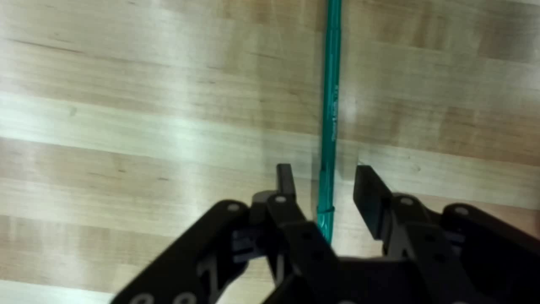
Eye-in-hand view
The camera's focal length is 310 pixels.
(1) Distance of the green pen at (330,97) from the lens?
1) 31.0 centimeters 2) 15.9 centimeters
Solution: 2
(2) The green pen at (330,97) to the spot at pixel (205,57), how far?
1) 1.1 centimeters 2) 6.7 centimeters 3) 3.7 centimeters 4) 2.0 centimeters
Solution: 2
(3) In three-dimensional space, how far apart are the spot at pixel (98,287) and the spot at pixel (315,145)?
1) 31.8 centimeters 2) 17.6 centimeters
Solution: 2
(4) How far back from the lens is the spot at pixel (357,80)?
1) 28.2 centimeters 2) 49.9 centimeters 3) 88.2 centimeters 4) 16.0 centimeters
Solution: 4
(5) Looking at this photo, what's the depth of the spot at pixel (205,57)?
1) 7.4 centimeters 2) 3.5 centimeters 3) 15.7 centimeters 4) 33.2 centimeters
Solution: 3
